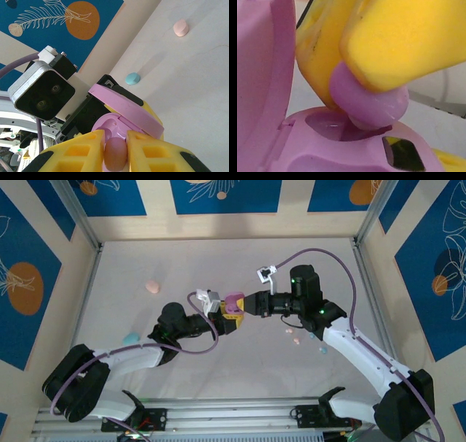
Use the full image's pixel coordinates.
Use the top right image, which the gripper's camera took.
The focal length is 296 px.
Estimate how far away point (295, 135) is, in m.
0.071
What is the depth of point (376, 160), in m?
0.065
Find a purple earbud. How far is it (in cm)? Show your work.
Location: (367, 100)
Edges: (329, 87), (403, 114)
Size in pixels = sqrt((403 - 329)^2 + (114 - 87)^2) = 79 px
Physical size ≈ 1.9 cm
Distance from the camera = focal length * physical size / size in pixels = 296 * 1.9 / 79 = 7.1 cm
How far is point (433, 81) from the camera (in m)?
0.695
